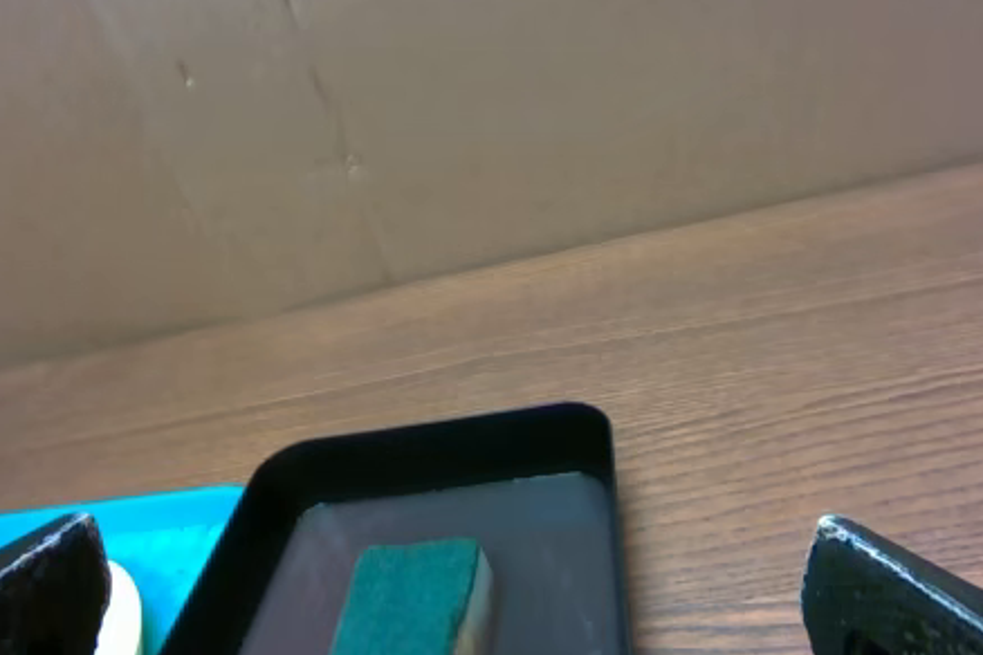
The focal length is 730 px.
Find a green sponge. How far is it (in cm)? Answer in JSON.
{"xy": [409, 638], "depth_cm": 27.4}
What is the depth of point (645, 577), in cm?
30.6
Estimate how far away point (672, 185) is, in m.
0.59
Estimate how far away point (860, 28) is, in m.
0.52
